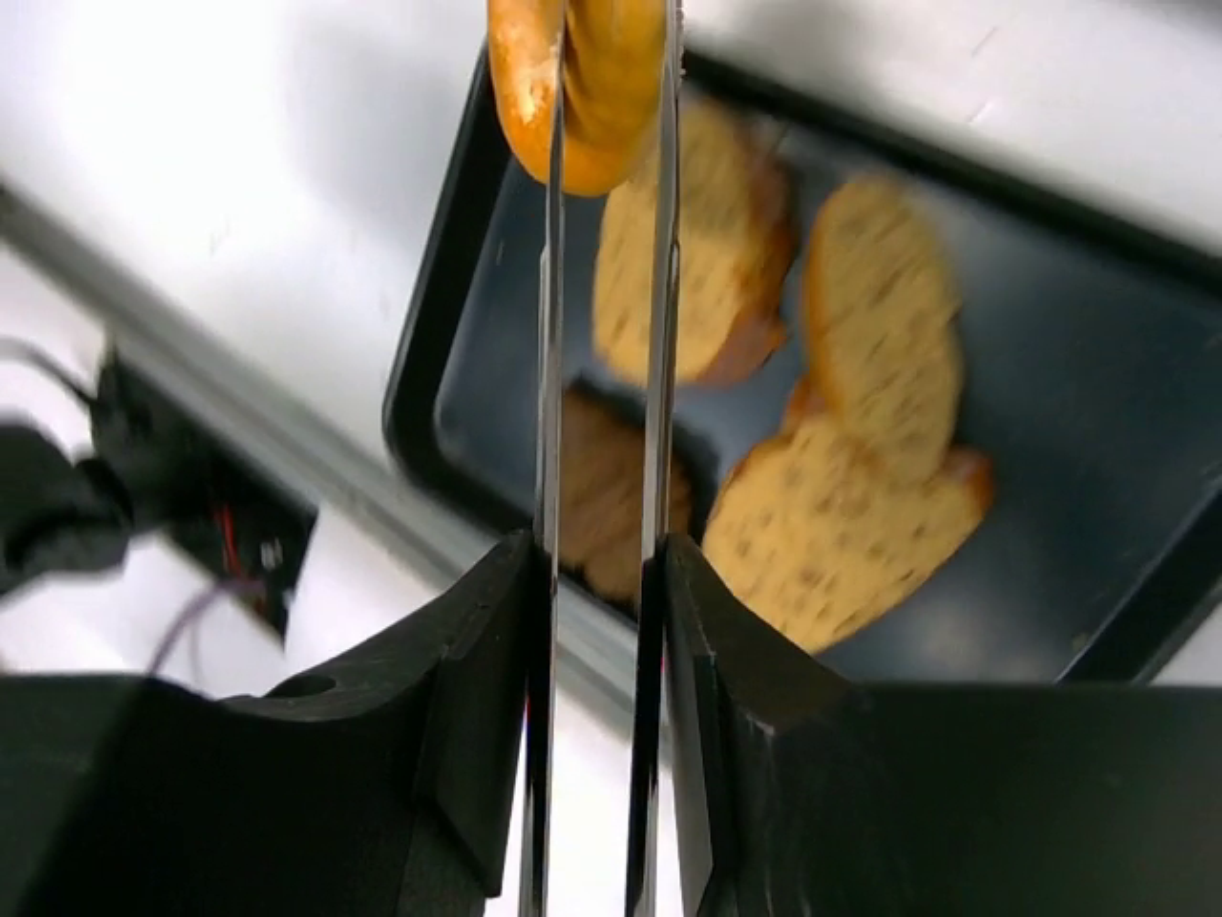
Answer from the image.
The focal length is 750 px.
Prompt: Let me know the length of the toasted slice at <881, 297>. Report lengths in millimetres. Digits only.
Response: 107

